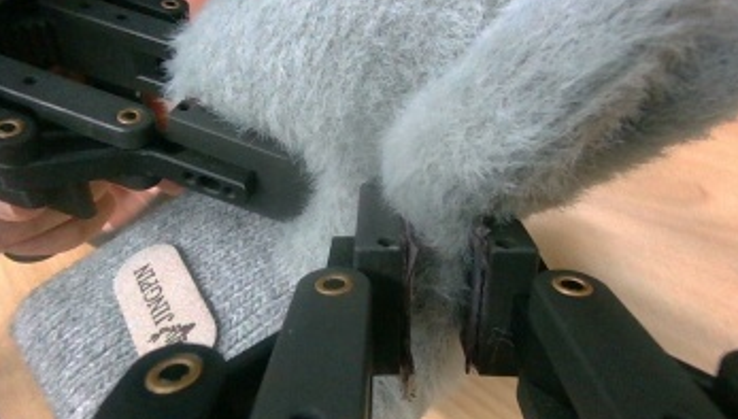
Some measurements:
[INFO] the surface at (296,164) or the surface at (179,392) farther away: surface at (296,164)
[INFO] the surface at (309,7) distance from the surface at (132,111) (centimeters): 4.7
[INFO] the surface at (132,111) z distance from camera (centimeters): 10.7
